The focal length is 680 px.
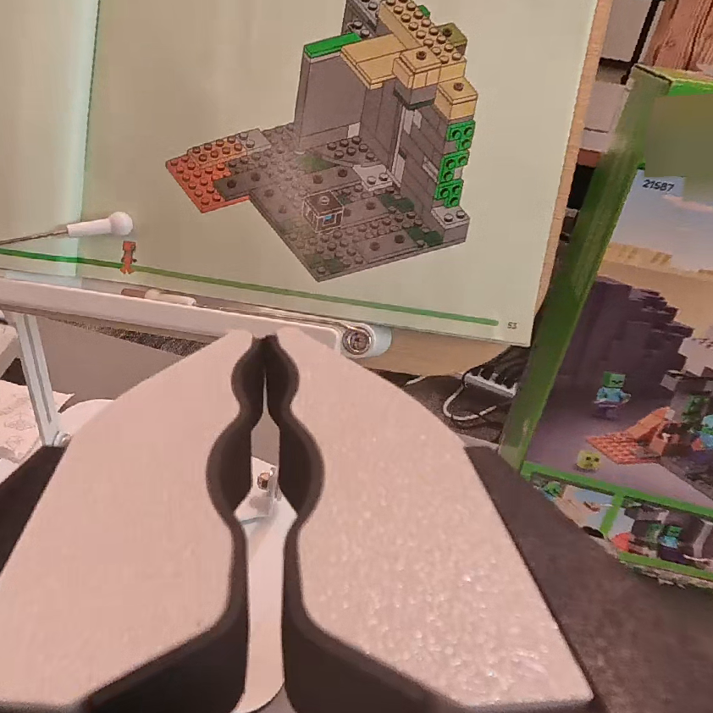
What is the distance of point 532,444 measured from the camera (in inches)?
16.15

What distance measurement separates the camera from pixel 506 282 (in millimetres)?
288

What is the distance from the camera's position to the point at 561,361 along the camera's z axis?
1.263ft

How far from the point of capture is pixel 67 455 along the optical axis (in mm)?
89

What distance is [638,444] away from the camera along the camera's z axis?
1.307ft

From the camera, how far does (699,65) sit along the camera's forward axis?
7.418ft

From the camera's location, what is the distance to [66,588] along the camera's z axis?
0.230 feet

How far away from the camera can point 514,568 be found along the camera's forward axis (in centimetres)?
8.0

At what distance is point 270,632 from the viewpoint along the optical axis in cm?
34.7
